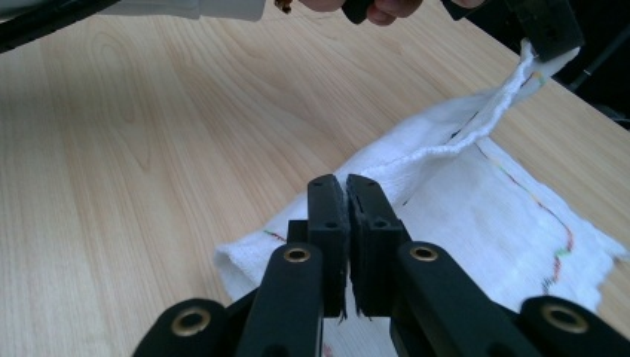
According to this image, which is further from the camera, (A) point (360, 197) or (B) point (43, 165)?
(B) point (43, 165)

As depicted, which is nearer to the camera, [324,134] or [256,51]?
[324,134]

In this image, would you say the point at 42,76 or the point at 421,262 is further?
the point at 42,76

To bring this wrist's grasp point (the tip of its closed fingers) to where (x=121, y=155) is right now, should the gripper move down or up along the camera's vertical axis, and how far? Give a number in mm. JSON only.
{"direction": "up", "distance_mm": 22}

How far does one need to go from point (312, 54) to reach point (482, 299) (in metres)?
0.321

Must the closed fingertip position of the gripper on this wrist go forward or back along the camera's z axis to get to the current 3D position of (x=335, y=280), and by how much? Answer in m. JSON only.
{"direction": "back", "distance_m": 0.037}

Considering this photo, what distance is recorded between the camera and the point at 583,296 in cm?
21.6

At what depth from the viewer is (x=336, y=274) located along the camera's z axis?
0.076 metres

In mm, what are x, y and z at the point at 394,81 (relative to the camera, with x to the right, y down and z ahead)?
(83, -101, 335)

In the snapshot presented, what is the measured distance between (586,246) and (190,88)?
33.7 cm

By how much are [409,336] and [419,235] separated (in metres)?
0.160

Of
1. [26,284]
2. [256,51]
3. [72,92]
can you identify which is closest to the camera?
[26,284]

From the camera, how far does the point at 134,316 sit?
159 mm

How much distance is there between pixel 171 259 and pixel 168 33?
237 mm

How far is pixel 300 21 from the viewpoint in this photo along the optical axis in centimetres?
37.5

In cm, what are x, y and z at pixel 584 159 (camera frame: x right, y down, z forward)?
(26.6, -1.8, 31.5)

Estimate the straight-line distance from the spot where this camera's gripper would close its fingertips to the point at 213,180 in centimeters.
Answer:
13.0

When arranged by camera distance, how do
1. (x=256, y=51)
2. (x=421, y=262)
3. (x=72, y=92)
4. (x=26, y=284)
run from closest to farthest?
(x=421, y=262) < (x=26, y=284) < (x=72, y=92) < (x=256, y=51)

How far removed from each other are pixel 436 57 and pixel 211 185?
31.3cm

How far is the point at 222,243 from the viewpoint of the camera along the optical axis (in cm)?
19.1

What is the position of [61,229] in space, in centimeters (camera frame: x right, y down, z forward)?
(-14.1, 2.9, 17.8)

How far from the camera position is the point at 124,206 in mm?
194

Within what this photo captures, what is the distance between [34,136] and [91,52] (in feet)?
0.330

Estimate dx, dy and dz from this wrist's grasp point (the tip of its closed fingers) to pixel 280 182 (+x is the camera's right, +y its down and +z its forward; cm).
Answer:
(-3.3, -0.4, 11.5)

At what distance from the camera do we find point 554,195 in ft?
0.894

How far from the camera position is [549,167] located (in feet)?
0.975

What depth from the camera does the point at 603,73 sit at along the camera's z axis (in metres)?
1.667
